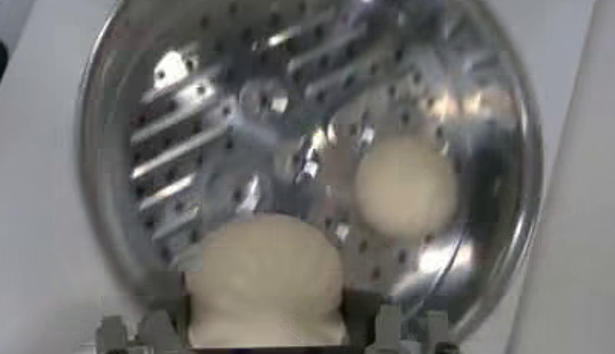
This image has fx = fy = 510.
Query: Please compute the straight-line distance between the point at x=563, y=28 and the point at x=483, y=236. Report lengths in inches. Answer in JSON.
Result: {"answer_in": 14.7}
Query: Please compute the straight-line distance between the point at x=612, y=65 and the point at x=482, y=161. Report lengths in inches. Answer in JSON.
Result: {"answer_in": 13.2}
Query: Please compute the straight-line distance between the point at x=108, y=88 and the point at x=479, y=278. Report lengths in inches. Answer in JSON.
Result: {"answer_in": 10.9}
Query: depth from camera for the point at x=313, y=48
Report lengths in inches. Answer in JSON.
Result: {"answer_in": 15.8}
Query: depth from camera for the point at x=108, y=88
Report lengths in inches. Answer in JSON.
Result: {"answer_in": 12.9}
